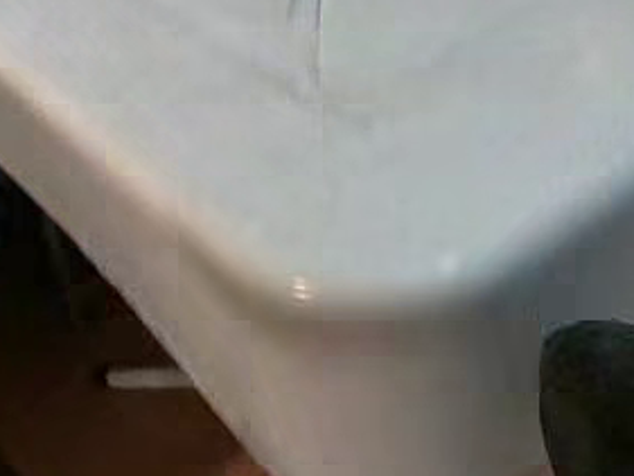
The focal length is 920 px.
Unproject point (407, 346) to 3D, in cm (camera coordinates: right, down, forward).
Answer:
(1.0, 1.3, 10.8)

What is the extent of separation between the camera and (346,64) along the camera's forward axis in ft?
0.468

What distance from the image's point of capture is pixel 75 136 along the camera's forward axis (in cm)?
14.8

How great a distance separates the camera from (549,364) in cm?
10.2

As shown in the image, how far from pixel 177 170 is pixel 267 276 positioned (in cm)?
2.7

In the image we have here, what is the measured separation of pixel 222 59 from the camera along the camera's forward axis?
150mm

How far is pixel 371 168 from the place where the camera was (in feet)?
0.402

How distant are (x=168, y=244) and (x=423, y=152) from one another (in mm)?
38

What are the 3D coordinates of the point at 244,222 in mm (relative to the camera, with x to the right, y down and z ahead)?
(-10, -2, 119)

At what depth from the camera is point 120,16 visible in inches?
6.65

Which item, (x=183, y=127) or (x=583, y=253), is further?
(x=183, y=127)

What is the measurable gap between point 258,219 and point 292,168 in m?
0.011

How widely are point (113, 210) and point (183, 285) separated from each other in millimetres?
21

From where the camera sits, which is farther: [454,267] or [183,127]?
[183,127]

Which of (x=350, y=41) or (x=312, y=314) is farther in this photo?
(x=350, y=41)

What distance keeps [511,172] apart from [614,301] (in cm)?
2.1

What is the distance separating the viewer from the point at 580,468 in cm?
9.4

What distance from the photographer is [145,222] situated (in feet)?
0.439

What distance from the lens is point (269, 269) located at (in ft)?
0.369

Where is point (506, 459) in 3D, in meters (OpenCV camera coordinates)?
(0.024, 0.029, 0.123)
